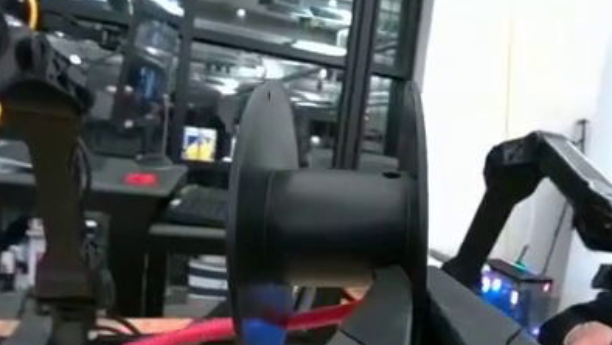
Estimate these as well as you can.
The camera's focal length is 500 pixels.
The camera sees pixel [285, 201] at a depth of 125 millimeters.
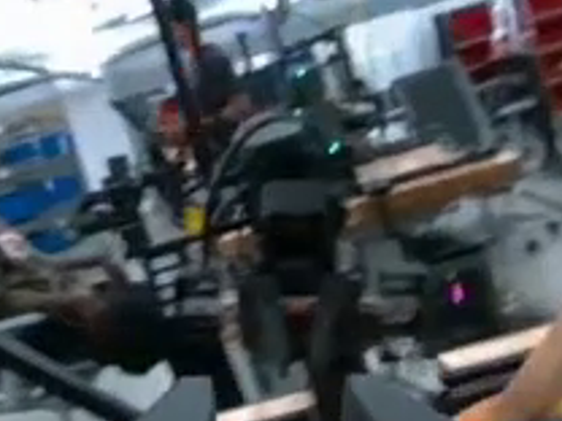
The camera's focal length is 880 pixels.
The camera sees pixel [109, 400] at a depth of 769 millimeters.
